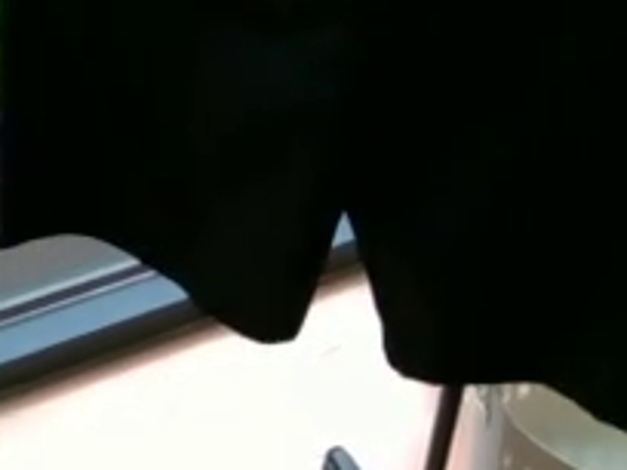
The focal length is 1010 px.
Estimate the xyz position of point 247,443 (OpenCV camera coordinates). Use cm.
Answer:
(-9.7, 29.4, 139.1)

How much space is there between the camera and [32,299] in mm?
1497

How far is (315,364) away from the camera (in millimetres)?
1507

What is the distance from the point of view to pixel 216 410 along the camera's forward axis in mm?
1427

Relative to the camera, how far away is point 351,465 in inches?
52.68

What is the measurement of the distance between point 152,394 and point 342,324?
324mm

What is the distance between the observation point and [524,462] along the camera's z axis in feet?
3.727

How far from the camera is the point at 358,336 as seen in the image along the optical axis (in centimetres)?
155.2

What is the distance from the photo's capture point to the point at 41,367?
1.421m

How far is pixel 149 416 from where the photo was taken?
1405mm

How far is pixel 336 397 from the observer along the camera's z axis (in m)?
1.467

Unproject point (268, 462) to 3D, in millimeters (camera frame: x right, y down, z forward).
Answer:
(-66, 317, 1376)

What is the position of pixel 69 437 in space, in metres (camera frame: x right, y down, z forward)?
(-0.344, 0.284, 1.363)
